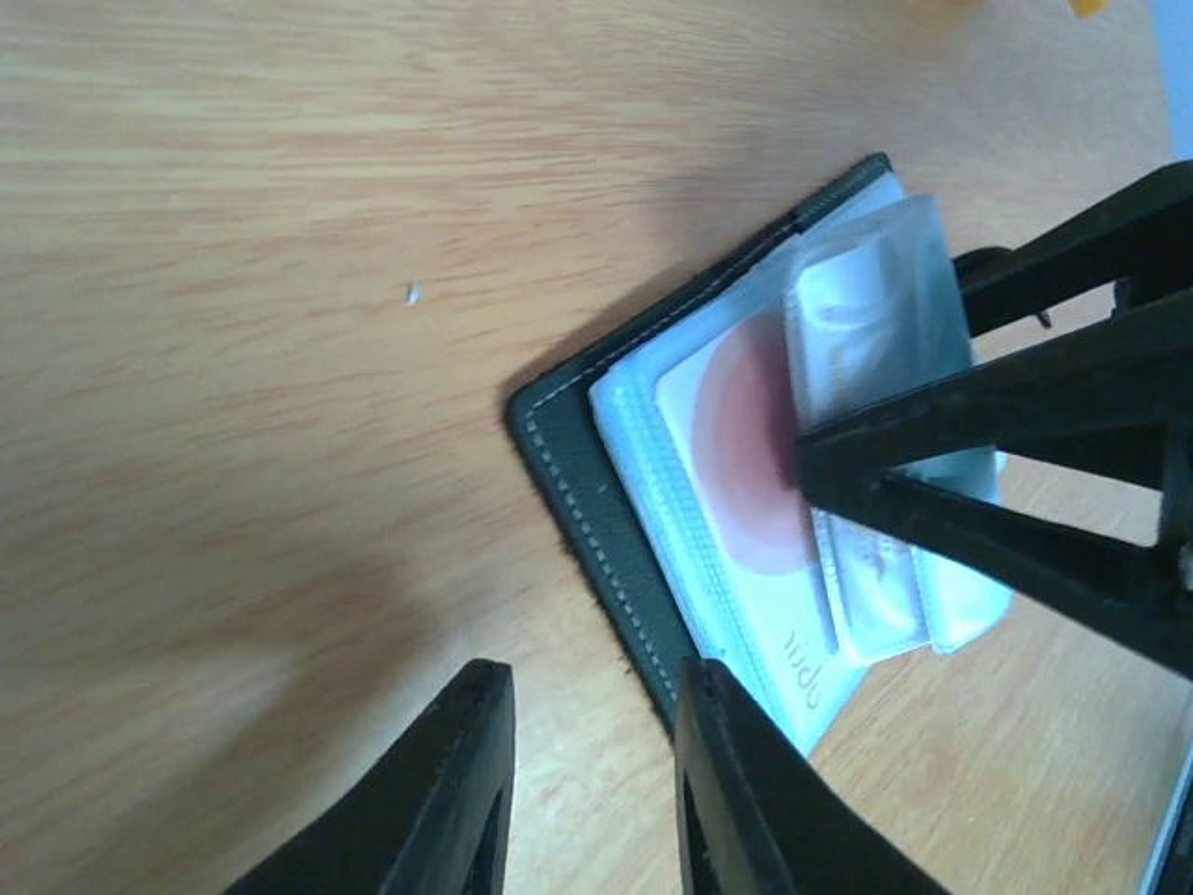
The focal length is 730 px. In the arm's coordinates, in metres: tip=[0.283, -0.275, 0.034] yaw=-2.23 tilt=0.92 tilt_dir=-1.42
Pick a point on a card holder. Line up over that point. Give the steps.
Card holder: pixel (548, 411)
Spot straight below the gripper: (485, 675)
Error right in the image ≈ 0.008 m
Error up in the image ≈ 0.043 m
Image right, in the arm's axes = (cos(yaw), sin(yaw)) = (cos(-2.23), sin(-2.23)) = (-0.612, -0.790)
Image up, in the arm's axes = (-sin(yaw), cos(yaw)) = (0.790, -0.612)
Move = error right * image right + error up * image up = 0.008 * (-0.612, -0.790) + 0.043 * (0.790, -0.612) = (0.029, -0.033) m
Goal = tip + move = (0.283, -0.275) + (0.029, -0.033) = (0.312, -0.308) m
Distance to move = sqrt(0.029^2 + (-0.033)^2) = 0.044 m
Lined up to begin with (within 0.02 m)? 0.044 >= 0.02, so no
